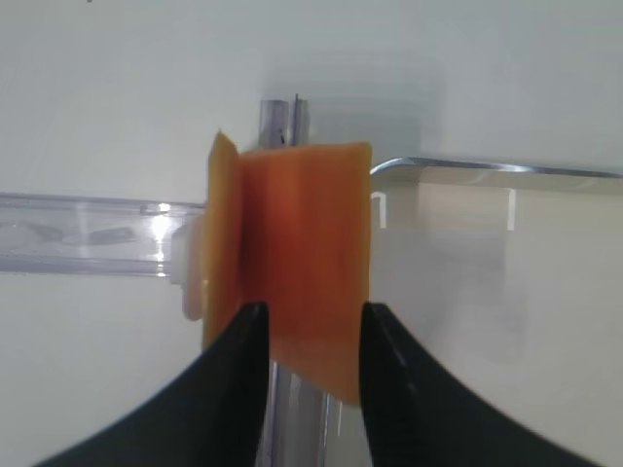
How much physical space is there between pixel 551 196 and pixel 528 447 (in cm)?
20.6

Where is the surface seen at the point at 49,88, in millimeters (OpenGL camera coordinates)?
(-117, 55, -213)

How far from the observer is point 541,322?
0.810 feet

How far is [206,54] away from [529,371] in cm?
22.4

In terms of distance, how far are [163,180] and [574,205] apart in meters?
0.20

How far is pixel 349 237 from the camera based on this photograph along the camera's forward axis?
0.483 feet

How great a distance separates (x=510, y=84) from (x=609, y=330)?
138 millimetres

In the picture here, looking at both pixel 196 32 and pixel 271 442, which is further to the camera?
pixel 271 442

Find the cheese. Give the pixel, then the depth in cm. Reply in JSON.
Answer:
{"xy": [310, 253], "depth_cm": 16.2}

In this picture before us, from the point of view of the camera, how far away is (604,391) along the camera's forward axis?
254 millimetres

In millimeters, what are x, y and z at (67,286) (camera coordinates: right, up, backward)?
(-113, -35, -222)

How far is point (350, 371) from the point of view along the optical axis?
14.9 centimetres

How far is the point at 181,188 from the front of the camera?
0.729 feet

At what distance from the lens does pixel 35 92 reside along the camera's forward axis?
0.21 m

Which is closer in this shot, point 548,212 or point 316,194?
point 316,194

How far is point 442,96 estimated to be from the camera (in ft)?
0.75

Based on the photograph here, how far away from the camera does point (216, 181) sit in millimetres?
130

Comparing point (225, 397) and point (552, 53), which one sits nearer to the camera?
point (225, 397)
